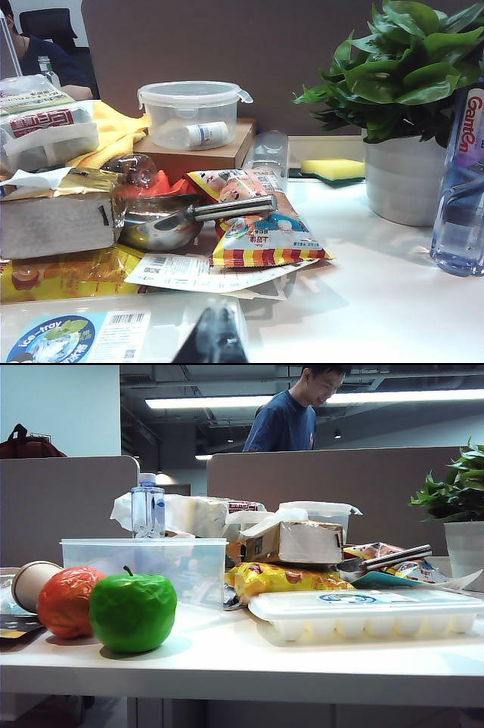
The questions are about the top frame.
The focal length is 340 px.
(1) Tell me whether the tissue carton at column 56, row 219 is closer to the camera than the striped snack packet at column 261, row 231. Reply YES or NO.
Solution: YES
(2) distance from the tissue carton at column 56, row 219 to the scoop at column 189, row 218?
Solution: Roughly 13.1 centimetres.
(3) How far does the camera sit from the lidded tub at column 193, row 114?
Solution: Looks like 50.4 centimetres.
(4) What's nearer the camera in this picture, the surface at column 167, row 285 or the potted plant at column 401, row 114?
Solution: Going with the surface at column 167, row 285.
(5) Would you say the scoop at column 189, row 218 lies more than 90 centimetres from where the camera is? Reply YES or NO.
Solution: NO
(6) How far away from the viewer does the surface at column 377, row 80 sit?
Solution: About 36.0 centimetres.
